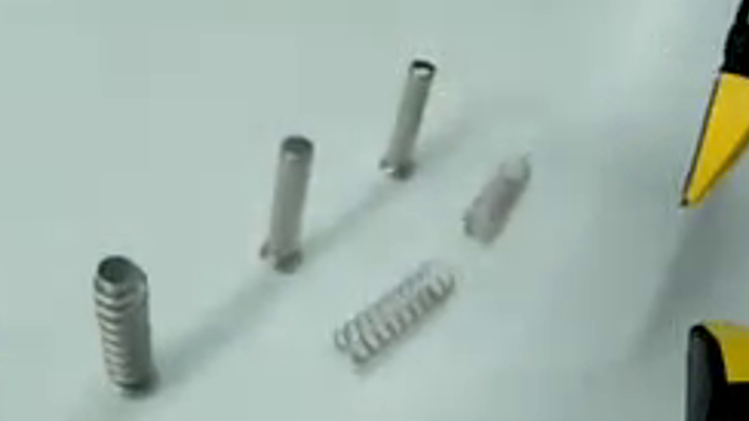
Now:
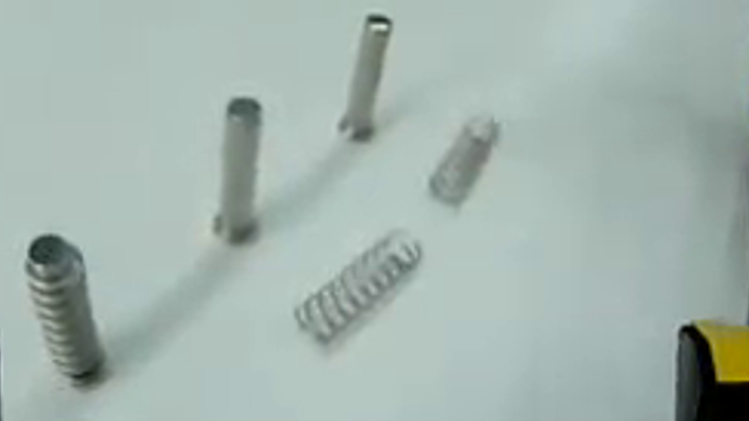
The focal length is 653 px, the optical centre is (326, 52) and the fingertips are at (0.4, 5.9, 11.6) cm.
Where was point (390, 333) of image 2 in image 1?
[421, 359]
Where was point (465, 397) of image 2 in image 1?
[488, 419]
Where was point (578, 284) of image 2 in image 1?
[599, 317]
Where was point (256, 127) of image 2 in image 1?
[307, 164]
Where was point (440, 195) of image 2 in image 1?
[473, 231]
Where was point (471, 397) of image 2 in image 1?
[493, 419]
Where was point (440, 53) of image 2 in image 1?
[480, 97]
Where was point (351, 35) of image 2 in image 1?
[395, 78]
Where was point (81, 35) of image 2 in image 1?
[134, 66]
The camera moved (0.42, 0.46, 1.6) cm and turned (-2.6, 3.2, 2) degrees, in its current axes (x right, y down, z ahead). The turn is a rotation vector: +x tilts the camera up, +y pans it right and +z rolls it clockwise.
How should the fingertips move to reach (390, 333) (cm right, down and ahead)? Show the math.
Same point in image 1: (421, 359)
Lens distortion: too large to triangulate
Depth: about 20.4 cm
Right of the camera: about 2.2 cm
Down from the camera: about 9.4 cm
From the fingertips = (right, down, depth) - fingertips = (2.2, 9.4, 20.4) - (0.4, 5.9, 11.6) = (1.8, 3.5, 8.8) cm
Between the fingers? no
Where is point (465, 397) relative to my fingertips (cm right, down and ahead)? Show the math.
Same point in image 1: (488, 419)
Lens distortion: too large to triangulate
Depth: about 18.4 cm
Right of the camera: about 4.4 cm
Down from the camera: about 11.0 cm
From the fingertips = (right, down, depth) - fingertips = (4.4, 11.0, 18.4) - (0.4, 5.9, 11.6) = (4.0, 5.1, 6.8) cm
Between the fingers? no
